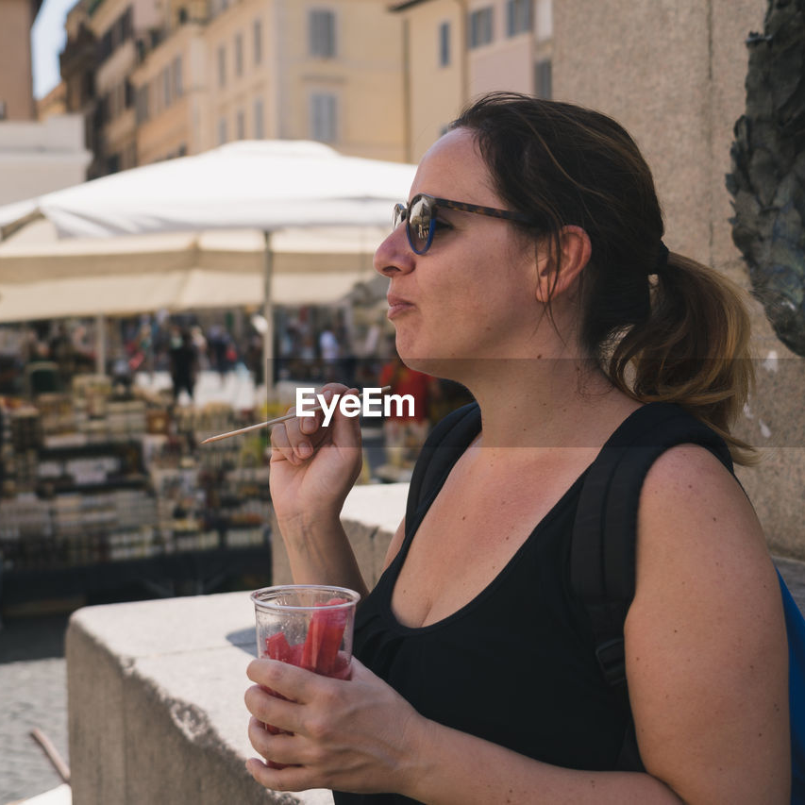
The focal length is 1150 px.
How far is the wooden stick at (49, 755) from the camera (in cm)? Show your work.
Opposite edges: (32, 728), (70, 782)
Actual size ≈ 23.7 cm
Size in the image = √((70 - 32)² + (782 - 728)²) = 66 px
Distance = focal length · actual size / size in the image = 1150 · 23.7 / 66 = 413.0 cm
